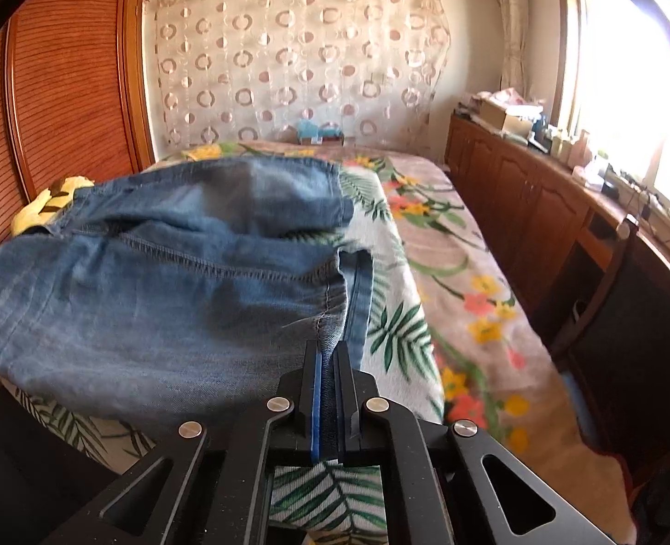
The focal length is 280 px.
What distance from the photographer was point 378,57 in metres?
1.648

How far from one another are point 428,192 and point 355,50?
53.91 inches

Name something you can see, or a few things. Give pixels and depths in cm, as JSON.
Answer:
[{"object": "bed", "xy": [462, 258], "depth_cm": 72.2}, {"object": "low wooden cabinet", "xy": [526, 208], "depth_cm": 117.1}]

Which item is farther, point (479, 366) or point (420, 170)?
point (420, 170)

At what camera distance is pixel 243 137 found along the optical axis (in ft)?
6.546

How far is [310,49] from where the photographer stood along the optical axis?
1631mm

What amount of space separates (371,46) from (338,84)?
376 millimetres

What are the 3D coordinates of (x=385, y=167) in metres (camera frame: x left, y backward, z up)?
(-0.225, -1.262, 0.469)

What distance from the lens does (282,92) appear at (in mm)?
1818

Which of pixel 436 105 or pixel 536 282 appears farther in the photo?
pixel 436 105

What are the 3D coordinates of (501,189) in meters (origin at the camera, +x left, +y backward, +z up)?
(-0.888, -1.370, 0.446)

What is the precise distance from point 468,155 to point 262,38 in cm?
160.4

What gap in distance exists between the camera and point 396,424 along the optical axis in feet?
0.230

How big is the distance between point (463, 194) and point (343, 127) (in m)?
0.951

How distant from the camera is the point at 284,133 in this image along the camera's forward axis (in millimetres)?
1993

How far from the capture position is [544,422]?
0.417 metres

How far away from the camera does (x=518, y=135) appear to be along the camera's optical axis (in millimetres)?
1330

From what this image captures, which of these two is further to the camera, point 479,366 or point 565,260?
point 565,260
